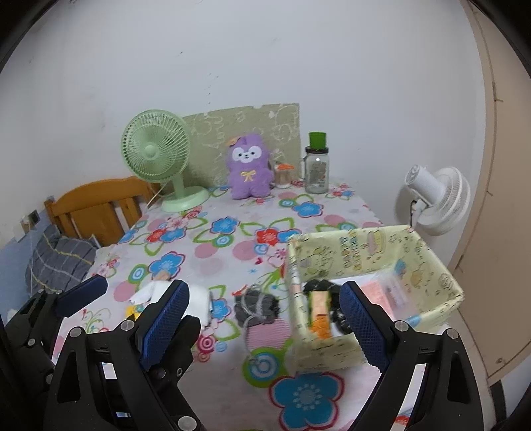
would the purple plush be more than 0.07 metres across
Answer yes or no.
Yes.
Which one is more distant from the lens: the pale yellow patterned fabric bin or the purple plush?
The purple plush.
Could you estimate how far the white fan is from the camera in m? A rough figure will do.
About 0.57 metres.
